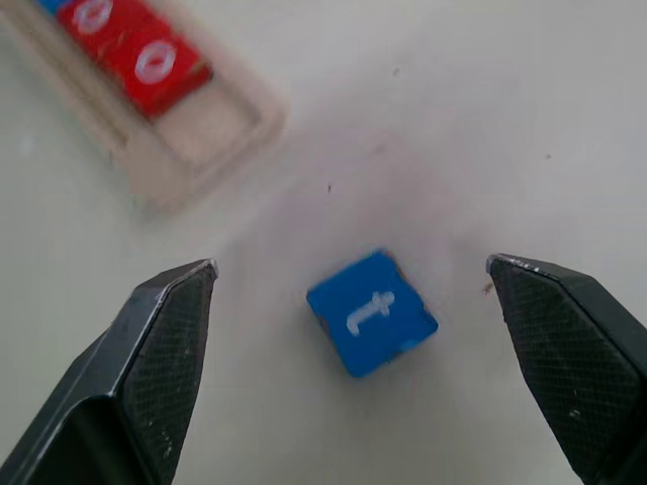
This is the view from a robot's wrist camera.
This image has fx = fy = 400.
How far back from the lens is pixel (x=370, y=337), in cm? It's 10.9 centimeters away.
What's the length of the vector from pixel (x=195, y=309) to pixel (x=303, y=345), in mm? About 49 millimeters, straight-line.
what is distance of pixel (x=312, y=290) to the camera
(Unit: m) The camera is 0.117 meters from pixel (x=312, y=290).
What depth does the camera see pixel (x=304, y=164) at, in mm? 146 millimeters, roughly.
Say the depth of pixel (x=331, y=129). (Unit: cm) Depth: 14.9 centimeters.
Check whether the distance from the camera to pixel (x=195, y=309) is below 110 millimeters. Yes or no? yes
